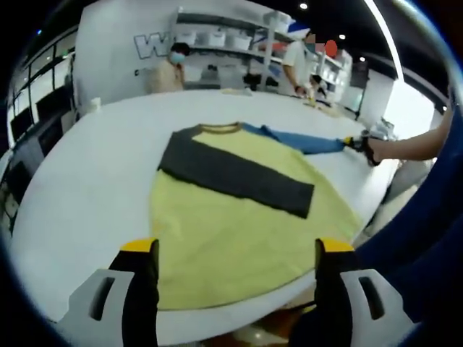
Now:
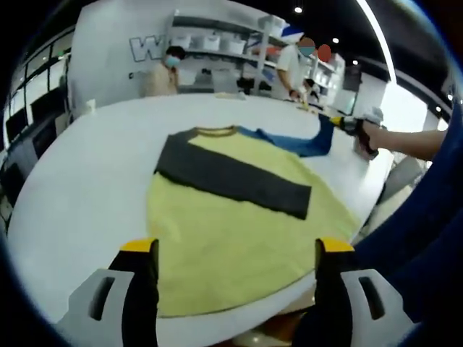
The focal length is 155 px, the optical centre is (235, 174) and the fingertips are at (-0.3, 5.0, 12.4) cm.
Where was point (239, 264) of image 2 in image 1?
[237, 262]
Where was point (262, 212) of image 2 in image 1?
[264, 210]
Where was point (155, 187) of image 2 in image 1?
[158, 185]
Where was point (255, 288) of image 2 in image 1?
[252, 285]
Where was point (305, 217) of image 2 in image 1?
[307, 216]
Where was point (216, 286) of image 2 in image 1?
[215, 283]
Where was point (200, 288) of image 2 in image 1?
[198, 285]
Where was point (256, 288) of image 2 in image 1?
[254, 285]
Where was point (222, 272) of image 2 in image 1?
[220, 270]
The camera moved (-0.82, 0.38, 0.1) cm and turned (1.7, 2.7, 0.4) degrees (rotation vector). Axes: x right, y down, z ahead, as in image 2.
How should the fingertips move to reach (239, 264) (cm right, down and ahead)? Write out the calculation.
Same point in image 1: (237, 262)
Lens distortion: too large to triangulate
Estimated depth ≈ 16.6 cm
Right of the camera ≈ 0.5 cm
Down from the camera ≈ 11.0 cm
Offset = (right, down, depth) - fingertips = (0.5, 11.0, 16.6) - (-0.3, 5.0, 12.4) = (0.8, 6.0, 4.2) cm
Is that point where the fingertips would close? no
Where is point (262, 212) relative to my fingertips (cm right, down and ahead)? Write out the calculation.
Same point in image 1: (264, 210)
Lens distortion: small
With the camera's turn undone = (264, 210) rotated by (-1.7, -2.7, -0.4) degrees = (257, 214)
Shift in x = 257 - 262 = -5 px, too small to triangulate
Estimated depth ≈ 23.7 cm
Right of the camera ≈ 4.3 cm
Down from the camera ≈ 6.1 cm
Offset = (right, down, depth) - fingertips = (4.3, 6.1, 23.7) - (-0.3, 5.0, 12.4) = (4.6, 1.1, 11.3) cm
Is that point where the fingertips would close? no
